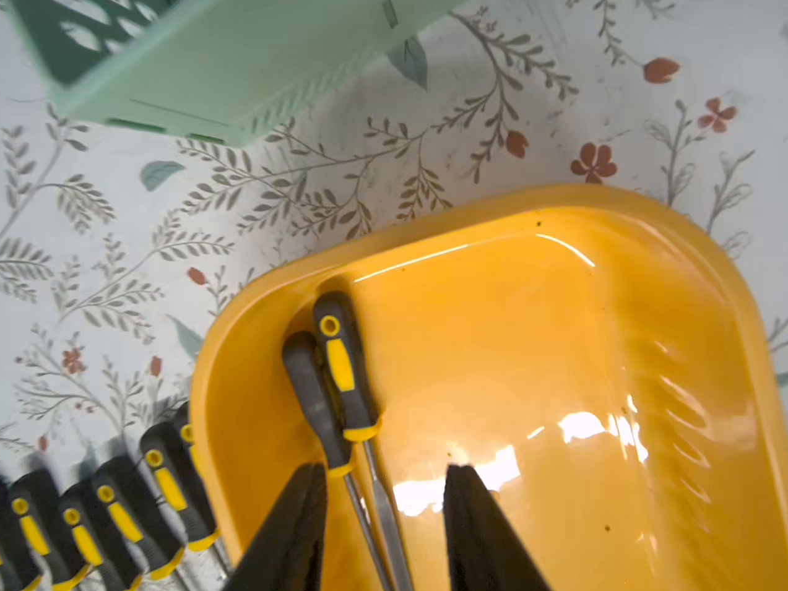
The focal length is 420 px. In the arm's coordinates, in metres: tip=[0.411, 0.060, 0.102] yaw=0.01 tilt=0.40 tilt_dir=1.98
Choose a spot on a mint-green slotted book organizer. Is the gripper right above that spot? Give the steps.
Mint-green slotted book organizer: pixel (210, 64)
Going straight down, the gripper lands at: (423, 350)
Offset right in the picture ≈ -0.055 m
Offset up in the picture ≈ 0.095 m
Picture right, in the arm's axes = (cos(yaw), sin(yaw)) = (cos(0.01), sin(0.01)) = (1.000, 0.010)
Picture up, in the arm's axes = (-sin(yaw), cos(yaw)) = (-0.010, 1.000)
Move = offset right * picture right + offset up * picture up = -0.055 * (1.000, 0.010) + 0.095 * (-0.010, 1.000) = (-0.056, 0.094) m
Goal = tip + move = (0.411, 0.060) + (-0.056, 0.094) = (0.355, 0.154) m
Distance to move = sqrt((-0.056)^2 + 0.094^2) = 0.109 m
Lined up (within 0.02 m)? 0.109 >= 0.02, so no
